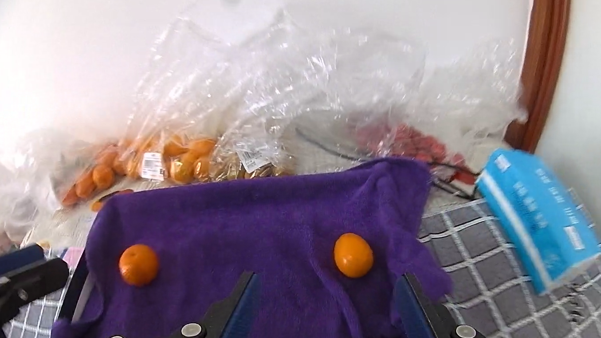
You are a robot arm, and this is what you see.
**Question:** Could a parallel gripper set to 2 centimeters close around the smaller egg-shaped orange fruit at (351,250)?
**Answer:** no

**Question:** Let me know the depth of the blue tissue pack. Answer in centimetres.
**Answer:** about 17.5 centimeters

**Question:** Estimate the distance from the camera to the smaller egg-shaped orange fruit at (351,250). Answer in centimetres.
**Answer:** about 21.7 centimeters

